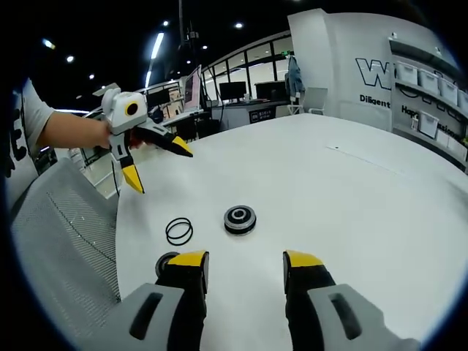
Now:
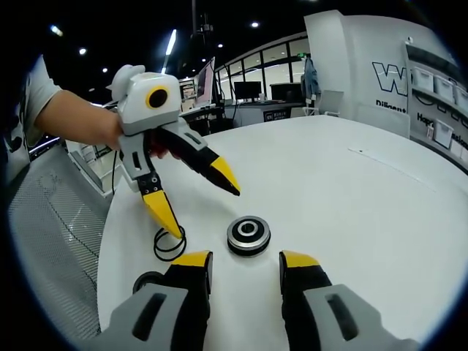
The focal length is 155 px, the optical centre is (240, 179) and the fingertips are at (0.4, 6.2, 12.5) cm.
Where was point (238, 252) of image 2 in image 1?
[232, 231]
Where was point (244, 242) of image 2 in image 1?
[236, 223]
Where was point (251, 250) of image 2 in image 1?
[242, 229]
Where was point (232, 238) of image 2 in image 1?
[227, 221]
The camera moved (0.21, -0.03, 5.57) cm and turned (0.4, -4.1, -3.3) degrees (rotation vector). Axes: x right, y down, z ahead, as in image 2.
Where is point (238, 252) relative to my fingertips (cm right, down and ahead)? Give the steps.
Same point in image 1: (232, 231)
Lens distortion: too large to triangulate
Estimated depth ≈ 13.3 cm
Right of the camera ≈ -0.2 cm
Down from the camera ≈ 6.9 cm
Offset = (right, down, depth) - fingertips = (-0.2, 6.9, 13.3) - (0.4, 6.2, 12.5) = (-0.6, 0.7, 0.8) cm
Is that point where the fingertips would close? maybe
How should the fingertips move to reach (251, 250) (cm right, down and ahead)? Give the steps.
Same point in image 1: (242, 229)
Lens distortion: too large to triangulate
Estimated depth ≈ 12.8 cm
Right of the camera ≈ 1.0 cm
Down from the camera ≈ 6.4 cm
Offset = (right, down, depth) - fingertips = (1.0, 6.4, 12.8) - (0.4, 6.2, 12.5) = (0.6, 0.2, 0.3) cm
Is that point where the fingertips would close? yes
